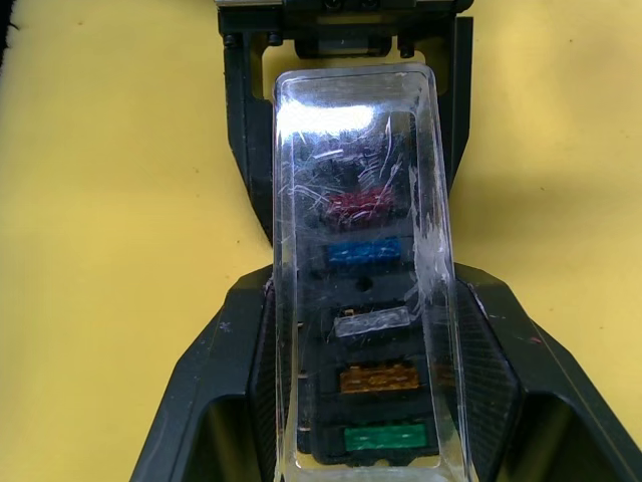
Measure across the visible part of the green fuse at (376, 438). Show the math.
True span ≈ 1.7 cm
Opposite edges: (345, 440), (425, 435)
Span in the image = √((425 - 345)² + (440 - 435)²) = 80 px
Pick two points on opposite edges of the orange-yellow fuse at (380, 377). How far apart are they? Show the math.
True span ≈ 1.7 cm
Opposite edges: (340, 380), (419, 376)
Span in the image = √((419 - 340)² + (380 - 376)²) = 79 px
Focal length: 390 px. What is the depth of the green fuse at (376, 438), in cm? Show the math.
Distance from the camera = focal length · true span / span in the image = 390 · 1.7 / 80 = 8.3 cm
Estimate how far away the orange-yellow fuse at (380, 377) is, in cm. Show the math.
Distance from the camera = focal length · true span / span in the image = 390 · 1.7 / 79 = 8.4 cm
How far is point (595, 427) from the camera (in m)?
0.055
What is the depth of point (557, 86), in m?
0.148
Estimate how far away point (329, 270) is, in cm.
9.0
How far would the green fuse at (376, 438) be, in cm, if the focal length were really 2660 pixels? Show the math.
Distance from the camera = focal length · true span / span in the image = 2660 · 1.7 / 80 = 56.5 cm
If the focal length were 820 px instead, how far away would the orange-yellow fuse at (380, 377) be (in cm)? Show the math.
Distance from the camera = focal length · true span / span in the image = 820 · 1.7 / 79 = 17.6 cm
